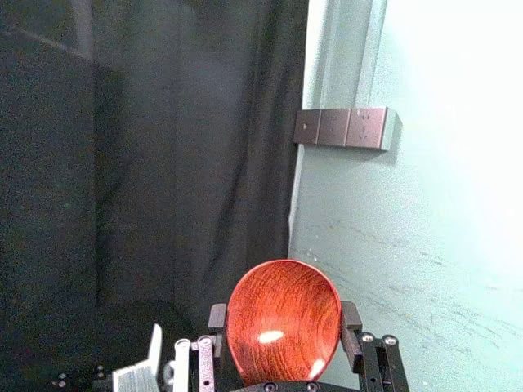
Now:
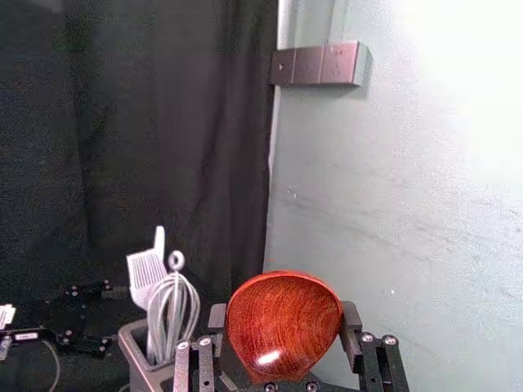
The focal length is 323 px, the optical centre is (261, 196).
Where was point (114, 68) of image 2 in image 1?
[139, 124]
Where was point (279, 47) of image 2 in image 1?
[304, 107]
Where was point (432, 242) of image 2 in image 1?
[472, 330]
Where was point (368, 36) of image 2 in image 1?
[397, 103]
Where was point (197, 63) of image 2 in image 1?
[221, 120]
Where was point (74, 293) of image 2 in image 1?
[62, 379]
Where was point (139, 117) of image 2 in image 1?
[159, 171]
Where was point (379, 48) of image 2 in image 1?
[409, 114]
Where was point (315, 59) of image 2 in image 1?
[341, 121]
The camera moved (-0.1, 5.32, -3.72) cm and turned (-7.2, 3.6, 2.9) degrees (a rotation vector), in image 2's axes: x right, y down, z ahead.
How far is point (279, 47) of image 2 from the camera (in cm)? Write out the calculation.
In image 1: (304, 107)
Lens distortion: small
With the camera's turn undone = (304, 107) rotated by (7.2, -3.6, -2.9) degrees = (279, 61)
Shift in y = 61 - 47 = 14 px
Pixels from centre = 61 - 196 = -135 px
Depth = (focal length * move down - pixels from centre * move ahead) / shift = (323 * 5.32 - (-135) * (-3.72)) / 14 = (1718.36 - 502.2) / 14 = 1216.16 / 14 = 86.9 cm
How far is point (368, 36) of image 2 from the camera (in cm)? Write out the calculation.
In image 1: (397, 103)
Lens distortion: small
With the camera's turn undone = (397, 103) rotated by (7.2, -3.6, -2.9) degrees = (373, 53)
Shift in y = 53 - 36 = 17 px
Pixels from centre = 53 - 196 = -143 px
Depth = (focal length * move down - pixels from centre * move ahead) / shift = (323 * 5.32 - (-143) * (-3.72)) / 17 = (1718.36 - 531.96) / 17 = 1186.4 / 17 = 69.8 cm
